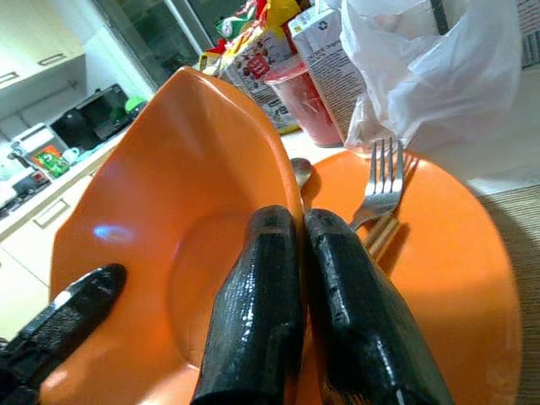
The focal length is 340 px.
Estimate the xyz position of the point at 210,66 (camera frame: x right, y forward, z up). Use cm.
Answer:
(-8.3, 46.0, 18.3)

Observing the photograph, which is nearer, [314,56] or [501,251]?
[501,251]

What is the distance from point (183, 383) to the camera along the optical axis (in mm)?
191

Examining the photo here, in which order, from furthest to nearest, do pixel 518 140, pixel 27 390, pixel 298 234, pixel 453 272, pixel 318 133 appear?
pixel 318 133, pixel 518 140, pixel 27 390, pixel 453 272, pixel 298 234

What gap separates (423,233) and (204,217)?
13.1cm

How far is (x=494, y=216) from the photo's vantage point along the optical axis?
168 millimetres

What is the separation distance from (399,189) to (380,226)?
0.091 ft

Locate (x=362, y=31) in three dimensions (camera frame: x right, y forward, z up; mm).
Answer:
(46, 172, 86)

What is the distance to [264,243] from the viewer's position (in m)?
0.072

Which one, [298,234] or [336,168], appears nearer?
[298,234]

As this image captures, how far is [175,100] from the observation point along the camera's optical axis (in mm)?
186

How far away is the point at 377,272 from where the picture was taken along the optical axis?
68mm

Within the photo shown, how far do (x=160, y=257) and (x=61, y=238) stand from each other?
0.231ft

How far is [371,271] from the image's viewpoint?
0.218ft

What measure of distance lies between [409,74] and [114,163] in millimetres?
194

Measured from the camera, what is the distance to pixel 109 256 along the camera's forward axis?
24.1cm

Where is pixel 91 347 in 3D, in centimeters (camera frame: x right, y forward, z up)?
(-11.3, 21.2, -9.1)

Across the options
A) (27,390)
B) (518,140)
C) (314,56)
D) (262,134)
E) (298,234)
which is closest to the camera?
(298,234)

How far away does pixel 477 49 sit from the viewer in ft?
0.592

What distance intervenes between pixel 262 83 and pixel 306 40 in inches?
7.46

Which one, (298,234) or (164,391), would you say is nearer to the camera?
(298,234)

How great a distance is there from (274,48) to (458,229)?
302 millimetres

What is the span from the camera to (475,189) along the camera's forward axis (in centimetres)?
18.8
